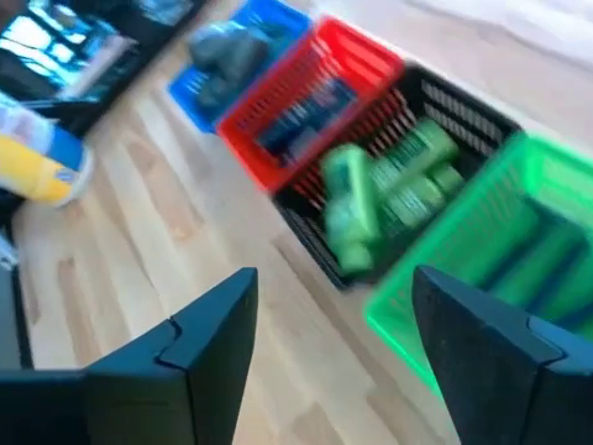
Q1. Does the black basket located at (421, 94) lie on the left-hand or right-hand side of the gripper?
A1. Right

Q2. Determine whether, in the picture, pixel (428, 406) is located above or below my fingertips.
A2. Below

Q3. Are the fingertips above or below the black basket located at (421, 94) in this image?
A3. Below

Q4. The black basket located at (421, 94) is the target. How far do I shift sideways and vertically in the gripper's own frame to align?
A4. Right: 8.2 centimetres / up: 3.8 centimetres

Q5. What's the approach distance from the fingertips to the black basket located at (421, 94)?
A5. 23.8 centimetres

